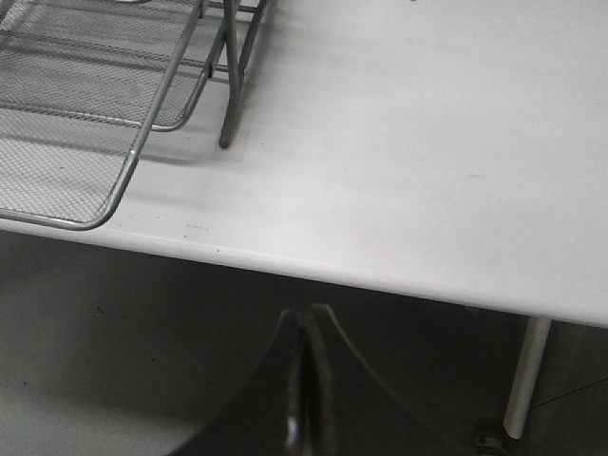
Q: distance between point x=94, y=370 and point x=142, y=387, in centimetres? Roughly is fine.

13 cm

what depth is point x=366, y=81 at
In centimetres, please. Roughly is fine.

51 cm

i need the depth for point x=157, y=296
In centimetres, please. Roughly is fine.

123 cm

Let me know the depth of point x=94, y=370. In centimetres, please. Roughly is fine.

115 cm

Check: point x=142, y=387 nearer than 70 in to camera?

Yes

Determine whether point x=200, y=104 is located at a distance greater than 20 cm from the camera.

Yes

